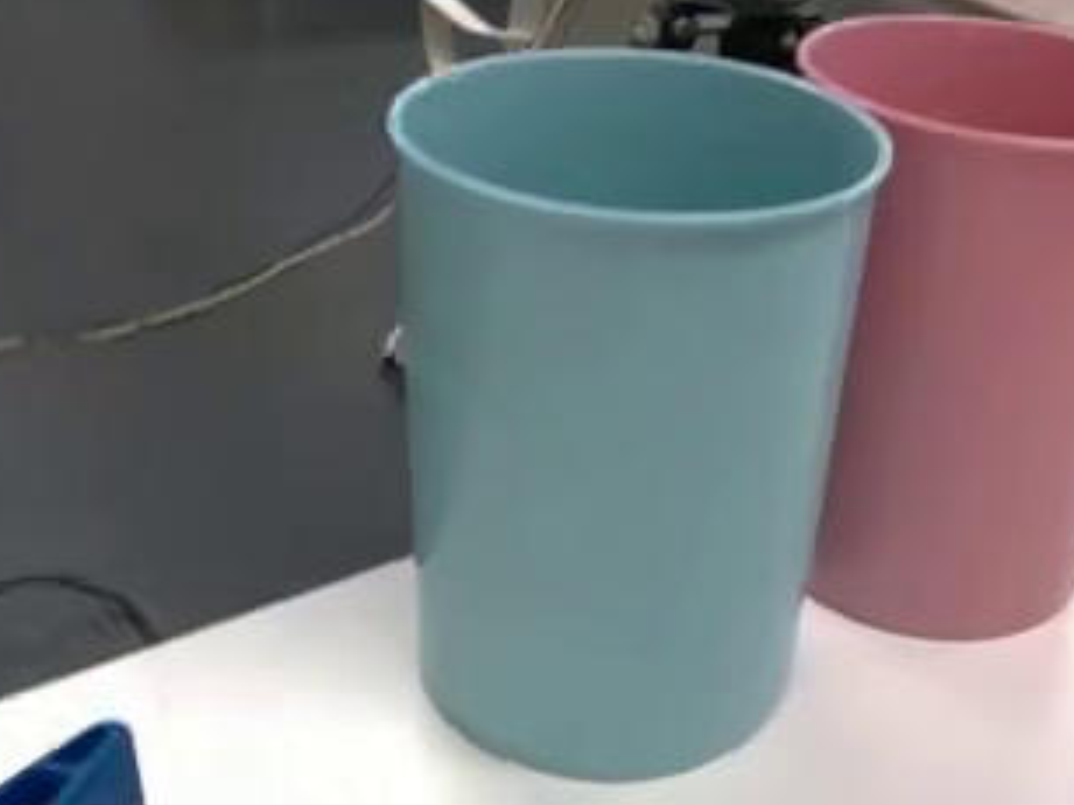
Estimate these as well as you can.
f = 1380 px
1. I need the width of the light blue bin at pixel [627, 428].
14.5 cm
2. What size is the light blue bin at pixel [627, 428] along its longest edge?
26.8 cm
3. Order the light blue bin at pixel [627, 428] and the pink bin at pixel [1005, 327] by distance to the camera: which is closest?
The light blue bin
